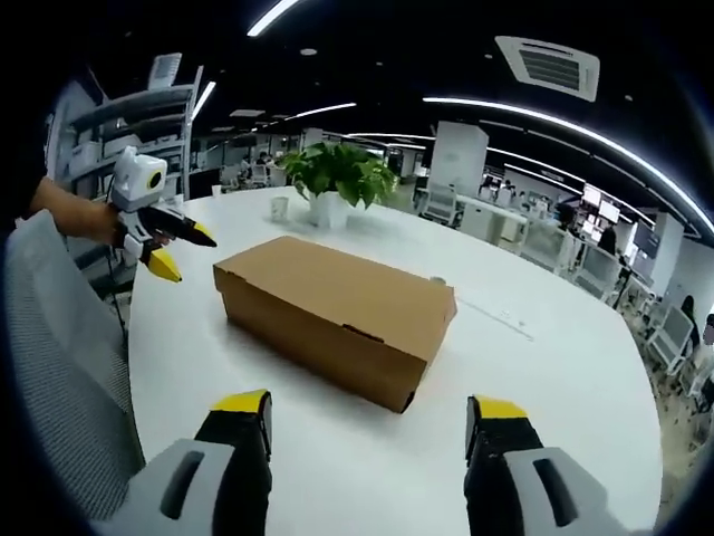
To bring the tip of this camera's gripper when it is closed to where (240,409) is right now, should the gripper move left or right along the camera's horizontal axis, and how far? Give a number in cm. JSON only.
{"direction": "left", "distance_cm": 6.6}

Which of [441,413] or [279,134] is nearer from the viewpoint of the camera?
[441,413]

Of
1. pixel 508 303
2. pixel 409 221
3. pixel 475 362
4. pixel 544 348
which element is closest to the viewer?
pixel 475 362

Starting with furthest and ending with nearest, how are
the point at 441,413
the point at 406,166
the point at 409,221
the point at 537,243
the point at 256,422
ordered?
1. the point at 406,166
2. the point at 537,243
3. the point at 409,221
4. the point at 441,413
5. the point at 256,422

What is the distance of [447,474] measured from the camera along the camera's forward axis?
0.538 ft

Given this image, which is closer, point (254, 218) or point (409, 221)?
point (254, 218)

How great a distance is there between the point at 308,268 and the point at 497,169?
6702 millimetres

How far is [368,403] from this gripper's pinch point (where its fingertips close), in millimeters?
133

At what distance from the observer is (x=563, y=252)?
156.4 centimetres

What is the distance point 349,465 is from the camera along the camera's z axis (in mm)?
170

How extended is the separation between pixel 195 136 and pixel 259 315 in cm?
714.9

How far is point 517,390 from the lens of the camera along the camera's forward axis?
0.26 m

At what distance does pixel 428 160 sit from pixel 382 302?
5.86 metres

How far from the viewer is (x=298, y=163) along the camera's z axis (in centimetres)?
66.3

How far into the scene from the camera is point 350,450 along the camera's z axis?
18.4cm

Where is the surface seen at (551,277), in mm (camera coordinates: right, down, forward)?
(726, -35, 728)

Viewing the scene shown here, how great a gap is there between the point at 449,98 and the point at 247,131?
531.9cm

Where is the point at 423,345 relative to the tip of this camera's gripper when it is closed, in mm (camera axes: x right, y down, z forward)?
(36, -4, 68)

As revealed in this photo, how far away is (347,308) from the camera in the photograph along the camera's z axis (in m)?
0.23

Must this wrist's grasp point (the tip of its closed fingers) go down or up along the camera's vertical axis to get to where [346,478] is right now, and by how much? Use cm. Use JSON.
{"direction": "down", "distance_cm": 11.5}

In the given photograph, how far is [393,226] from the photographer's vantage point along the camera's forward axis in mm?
922

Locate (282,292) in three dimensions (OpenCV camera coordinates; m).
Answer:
(-0.093, 0.006, 0.243)

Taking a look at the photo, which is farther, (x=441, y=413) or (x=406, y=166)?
(x=406, y=166)

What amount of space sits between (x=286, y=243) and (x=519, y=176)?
22.180 feet

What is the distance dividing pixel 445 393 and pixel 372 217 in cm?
88.9

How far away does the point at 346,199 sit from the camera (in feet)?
2.24

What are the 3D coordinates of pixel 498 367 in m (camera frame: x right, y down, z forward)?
(0.195, 0.123, 0.301)
